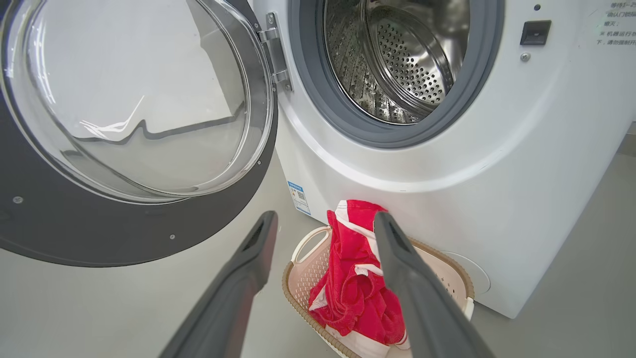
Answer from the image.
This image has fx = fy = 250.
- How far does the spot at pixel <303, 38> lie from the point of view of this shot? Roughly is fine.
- 0.46 m
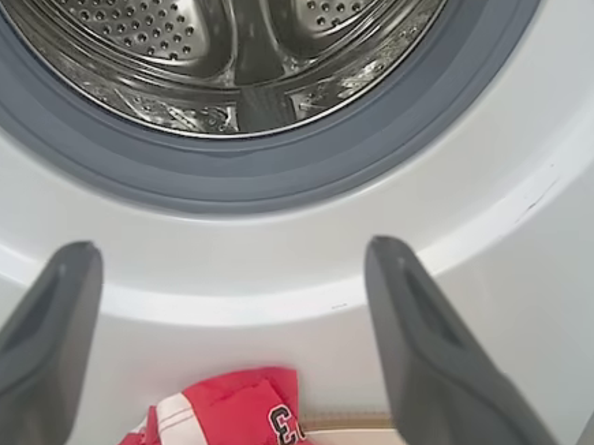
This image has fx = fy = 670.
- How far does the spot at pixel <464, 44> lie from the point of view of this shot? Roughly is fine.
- 0.39 m
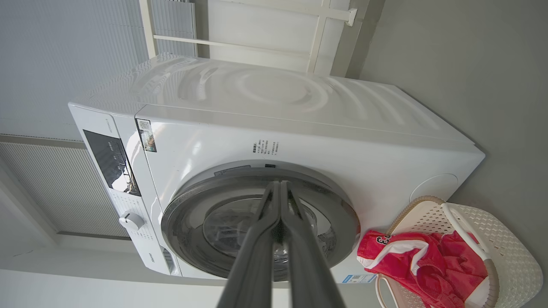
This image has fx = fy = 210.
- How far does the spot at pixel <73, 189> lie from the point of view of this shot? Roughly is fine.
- 1.79 m
